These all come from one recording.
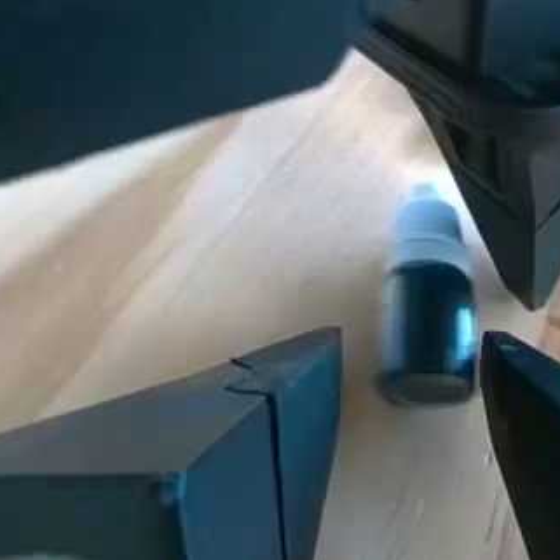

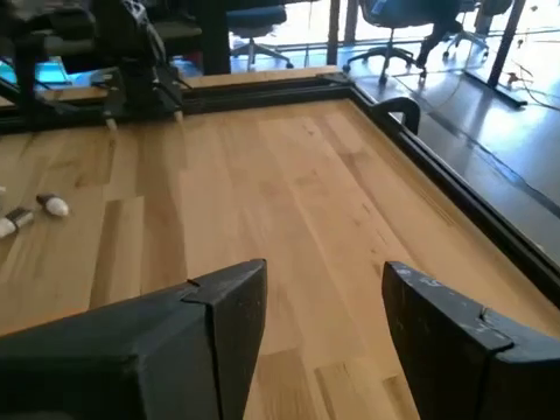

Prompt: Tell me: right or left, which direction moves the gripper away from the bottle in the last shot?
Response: Right

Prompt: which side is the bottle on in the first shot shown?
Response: Right

